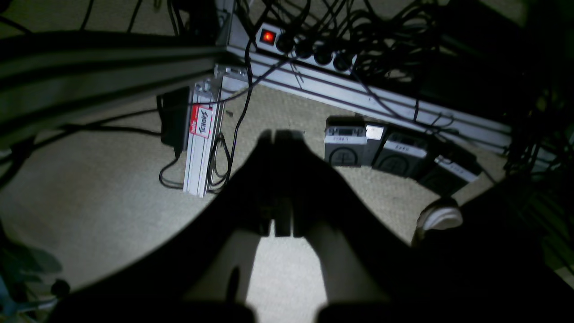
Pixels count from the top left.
- is there a lit red switch here
(yes/no)
- Yes
